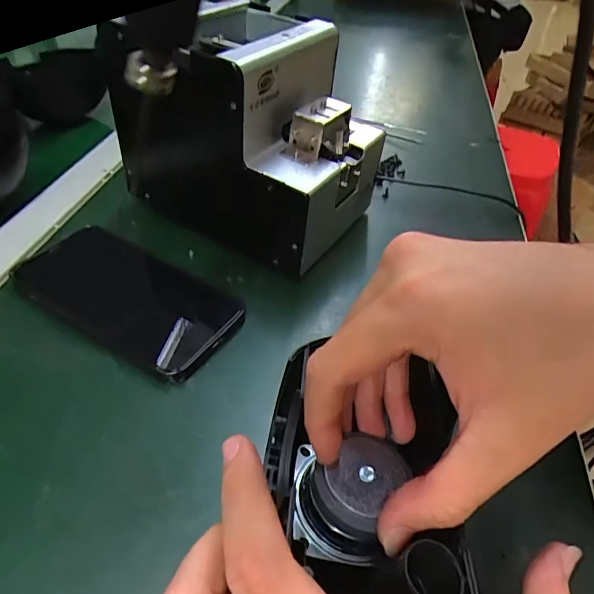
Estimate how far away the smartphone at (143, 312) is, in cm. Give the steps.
Edge pixels: (36, 255), (217, 350)
Physical size across the view ~ 14.4 cm
Apparent size = sqrt((217 - 36)**2 + (350 - 255)**2) = 204 px
Focal length ~ 460 px
Depth = focal length * physical size / apparent size = 460 * 14.4 / 204 = 32.5 cm
